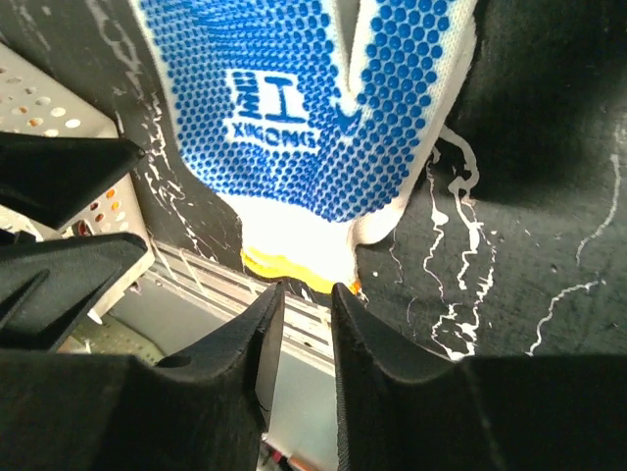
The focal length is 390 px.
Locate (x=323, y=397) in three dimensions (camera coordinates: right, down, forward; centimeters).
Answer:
(1.0, 15.7, 38.0)

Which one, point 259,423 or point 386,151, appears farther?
point 386,151

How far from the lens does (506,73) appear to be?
0.360ft

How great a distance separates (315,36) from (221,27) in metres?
0.04

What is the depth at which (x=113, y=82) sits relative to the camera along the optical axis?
9.34 inches

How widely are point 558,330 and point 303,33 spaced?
0.15 meters

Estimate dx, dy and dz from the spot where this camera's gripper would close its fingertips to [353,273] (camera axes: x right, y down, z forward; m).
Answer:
(0.022, -0.003, 0.045)

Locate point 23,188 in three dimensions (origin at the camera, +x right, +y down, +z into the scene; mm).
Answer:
(-150, -26, 196)

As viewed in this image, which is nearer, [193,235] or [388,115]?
[388,115]

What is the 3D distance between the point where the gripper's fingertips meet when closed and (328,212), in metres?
0.03

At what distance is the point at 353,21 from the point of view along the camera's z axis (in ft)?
0.38

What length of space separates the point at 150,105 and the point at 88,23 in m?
0.05

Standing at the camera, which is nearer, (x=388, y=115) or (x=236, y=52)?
(x=388, y=115)

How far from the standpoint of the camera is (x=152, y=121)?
239 millimetres

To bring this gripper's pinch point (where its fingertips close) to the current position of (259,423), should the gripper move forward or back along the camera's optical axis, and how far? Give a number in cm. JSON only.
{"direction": "back", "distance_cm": 6.3}

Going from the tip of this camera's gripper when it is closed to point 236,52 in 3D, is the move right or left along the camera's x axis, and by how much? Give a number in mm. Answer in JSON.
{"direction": "left", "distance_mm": 27}

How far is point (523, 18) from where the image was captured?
9.9cm

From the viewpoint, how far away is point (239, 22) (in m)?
0.13

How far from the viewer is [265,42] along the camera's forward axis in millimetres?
132

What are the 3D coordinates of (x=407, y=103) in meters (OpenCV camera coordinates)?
(0.029, -0.042, 0.118)

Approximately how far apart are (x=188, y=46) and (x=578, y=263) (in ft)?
0.57

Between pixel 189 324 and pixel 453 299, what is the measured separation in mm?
413

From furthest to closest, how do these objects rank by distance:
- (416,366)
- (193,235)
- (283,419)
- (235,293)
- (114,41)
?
1. (283,419)
2. (235,293)
3. (193,235)
4. (114,41)
5. (416,366)

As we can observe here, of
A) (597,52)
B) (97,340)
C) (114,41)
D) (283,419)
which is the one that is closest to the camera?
(597,52)

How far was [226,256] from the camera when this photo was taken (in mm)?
306

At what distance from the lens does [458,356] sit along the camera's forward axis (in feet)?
0.70
